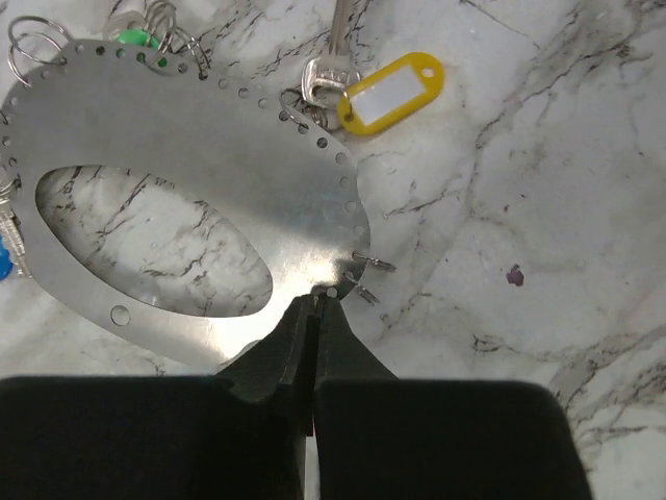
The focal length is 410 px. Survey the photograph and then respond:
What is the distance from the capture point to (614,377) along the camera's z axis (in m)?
0.181

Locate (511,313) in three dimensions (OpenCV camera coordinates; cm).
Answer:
(7.8, 2.6, 18.1)

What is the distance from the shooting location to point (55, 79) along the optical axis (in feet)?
0.552

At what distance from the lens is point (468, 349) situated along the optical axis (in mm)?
183

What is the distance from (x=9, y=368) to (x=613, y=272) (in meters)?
0.282

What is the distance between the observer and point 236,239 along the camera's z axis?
18.3cm

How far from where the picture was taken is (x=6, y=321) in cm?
19.1

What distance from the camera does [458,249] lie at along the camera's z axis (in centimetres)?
18.0

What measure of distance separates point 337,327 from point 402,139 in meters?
0.101

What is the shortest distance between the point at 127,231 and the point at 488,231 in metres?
0.162

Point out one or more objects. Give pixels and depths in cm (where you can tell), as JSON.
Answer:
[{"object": "yellow tag", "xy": [390, 92], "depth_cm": 17.2}, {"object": "keyring", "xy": [250, 167]}, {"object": "silver key", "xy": [331, 63], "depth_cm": 17.5}, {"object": "green-headed key", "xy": [135, 40], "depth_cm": 17.3}, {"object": "small split ring", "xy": [365, 293]}]

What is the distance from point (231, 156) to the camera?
0.539ft

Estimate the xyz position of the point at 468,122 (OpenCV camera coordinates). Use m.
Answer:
(0.057, -0.057, 0.175)

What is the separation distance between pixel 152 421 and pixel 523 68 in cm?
19.3

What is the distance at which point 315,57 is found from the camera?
17.5cm
